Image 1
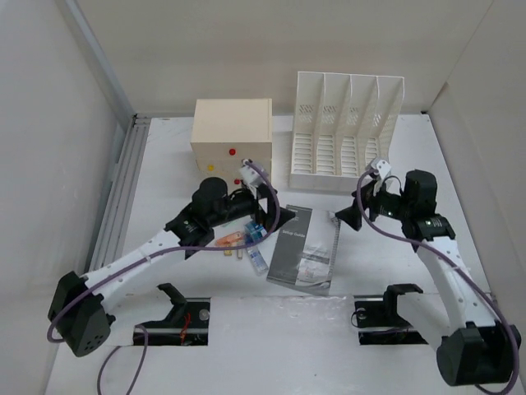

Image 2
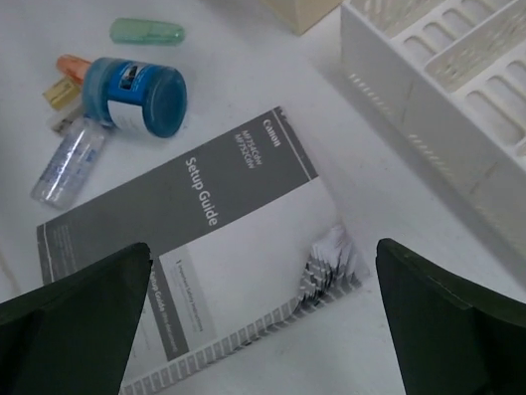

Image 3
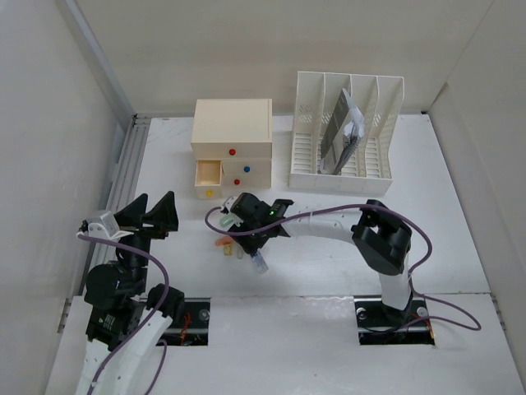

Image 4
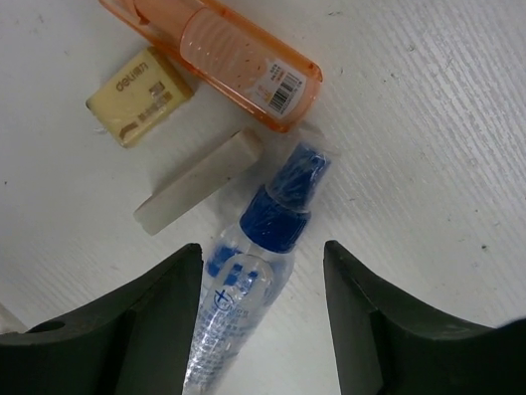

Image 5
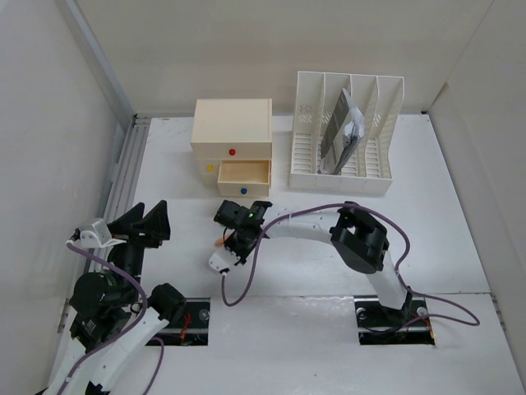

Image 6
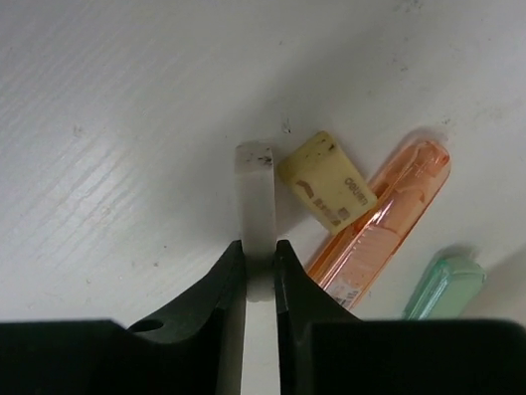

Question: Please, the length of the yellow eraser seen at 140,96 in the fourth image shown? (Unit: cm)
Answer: 3.4cm

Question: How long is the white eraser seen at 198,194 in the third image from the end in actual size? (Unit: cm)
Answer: 5.7cm

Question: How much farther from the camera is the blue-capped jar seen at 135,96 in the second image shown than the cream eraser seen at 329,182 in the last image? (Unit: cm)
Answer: 19.5cm

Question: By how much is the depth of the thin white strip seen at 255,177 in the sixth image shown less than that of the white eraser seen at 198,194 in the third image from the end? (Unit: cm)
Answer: 2.7cm

